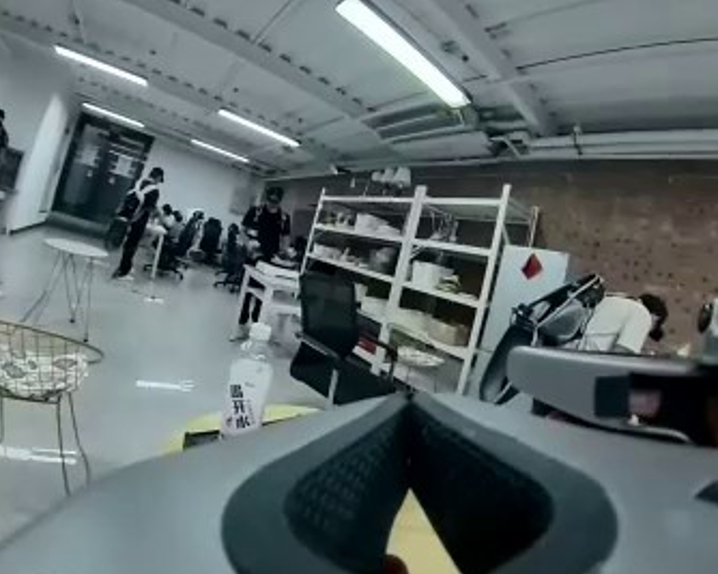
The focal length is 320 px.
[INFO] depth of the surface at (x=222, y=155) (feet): 17
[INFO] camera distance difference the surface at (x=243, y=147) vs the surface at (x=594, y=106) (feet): 9
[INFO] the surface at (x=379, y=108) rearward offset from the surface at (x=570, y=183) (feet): 3
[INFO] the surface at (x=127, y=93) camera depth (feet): 14
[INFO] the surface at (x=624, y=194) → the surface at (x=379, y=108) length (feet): 9
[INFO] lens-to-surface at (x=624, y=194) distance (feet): 7
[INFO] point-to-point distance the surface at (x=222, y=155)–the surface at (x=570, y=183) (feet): 17
